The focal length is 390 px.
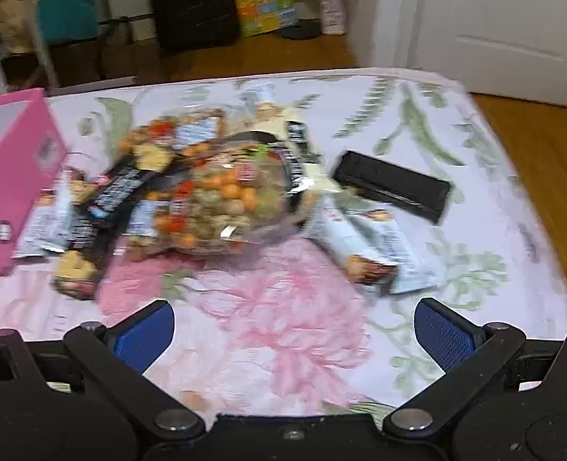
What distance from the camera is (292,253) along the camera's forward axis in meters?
0.371

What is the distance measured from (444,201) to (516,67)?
1.302m

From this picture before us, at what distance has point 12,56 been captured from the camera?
1375 millimetres

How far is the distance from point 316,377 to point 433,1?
4.259ft

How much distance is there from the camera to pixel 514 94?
1369mm

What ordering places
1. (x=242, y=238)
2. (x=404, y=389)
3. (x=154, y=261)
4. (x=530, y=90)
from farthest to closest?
(x=530, y=90) > (x=154, y=261) > (x=242, y=238) > (x=404, y=389)

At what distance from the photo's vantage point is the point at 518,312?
12.59 inches

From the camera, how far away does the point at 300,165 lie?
37.4cm

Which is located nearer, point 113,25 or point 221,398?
point 221,398

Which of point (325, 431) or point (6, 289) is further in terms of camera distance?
point (6, 289)

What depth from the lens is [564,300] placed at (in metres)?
0.361

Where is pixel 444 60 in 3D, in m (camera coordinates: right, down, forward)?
(0.595, -0.622, 1.289)

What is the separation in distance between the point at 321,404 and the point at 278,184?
19.6 cm

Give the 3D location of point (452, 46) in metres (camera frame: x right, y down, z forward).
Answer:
(0.612, -0.660, 1.239)

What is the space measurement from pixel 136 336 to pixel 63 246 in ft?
1.058

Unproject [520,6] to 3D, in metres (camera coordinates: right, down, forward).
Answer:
(0.853, -0.797, 1.078)

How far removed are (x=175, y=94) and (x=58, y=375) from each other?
0.547 m

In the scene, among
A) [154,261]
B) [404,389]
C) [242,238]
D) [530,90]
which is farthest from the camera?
[530,90]

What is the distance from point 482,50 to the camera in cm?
123.7

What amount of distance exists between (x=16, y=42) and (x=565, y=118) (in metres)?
2.402

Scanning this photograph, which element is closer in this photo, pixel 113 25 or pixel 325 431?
pixel 325 431

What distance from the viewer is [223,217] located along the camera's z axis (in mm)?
333

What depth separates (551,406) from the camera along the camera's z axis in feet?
0.171
